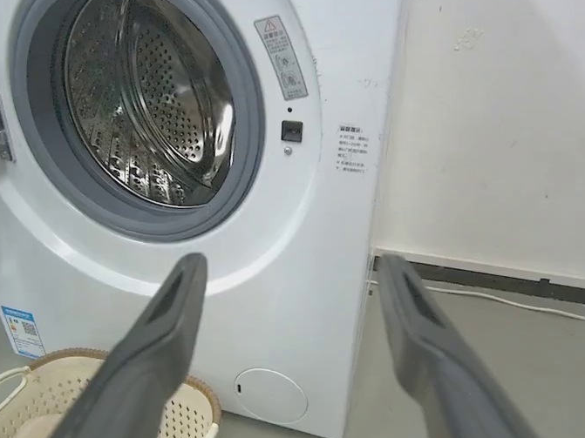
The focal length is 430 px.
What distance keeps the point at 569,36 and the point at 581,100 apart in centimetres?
12.3

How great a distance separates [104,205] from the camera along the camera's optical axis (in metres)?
0.589

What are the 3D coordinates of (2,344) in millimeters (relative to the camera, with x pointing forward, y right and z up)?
(820, -582, -251)

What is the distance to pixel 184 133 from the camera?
905 mm

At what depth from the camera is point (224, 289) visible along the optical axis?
1.820ft

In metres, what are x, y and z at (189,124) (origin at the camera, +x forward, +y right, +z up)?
(0.882, -0.211, 0.193)

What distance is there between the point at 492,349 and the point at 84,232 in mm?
785

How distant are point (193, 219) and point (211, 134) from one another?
0.365 metres

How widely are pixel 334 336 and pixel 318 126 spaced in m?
0.263

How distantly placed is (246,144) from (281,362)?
0.995 ft

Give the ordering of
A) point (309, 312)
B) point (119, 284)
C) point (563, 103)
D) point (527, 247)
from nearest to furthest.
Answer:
point (309, 312)
point (119, 284)
point (563, 103)
point (527, 247)

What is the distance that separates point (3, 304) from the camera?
0.698m

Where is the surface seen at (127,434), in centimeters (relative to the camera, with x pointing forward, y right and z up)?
(6.6, -2.7, -3.5)

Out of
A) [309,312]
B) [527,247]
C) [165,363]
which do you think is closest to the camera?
[165,363]

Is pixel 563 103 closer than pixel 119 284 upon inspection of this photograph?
No

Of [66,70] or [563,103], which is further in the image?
[563,103]

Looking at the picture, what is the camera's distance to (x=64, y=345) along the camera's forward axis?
696 millimetres

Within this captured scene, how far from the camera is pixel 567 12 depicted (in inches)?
30.88

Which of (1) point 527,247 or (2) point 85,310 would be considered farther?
(1) point 527,247

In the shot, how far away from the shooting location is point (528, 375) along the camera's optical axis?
795 mm

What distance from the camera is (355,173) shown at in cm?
44.3

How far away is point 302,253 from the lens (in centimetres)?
49.9

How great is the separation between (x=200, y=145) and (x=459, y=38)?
0.553m
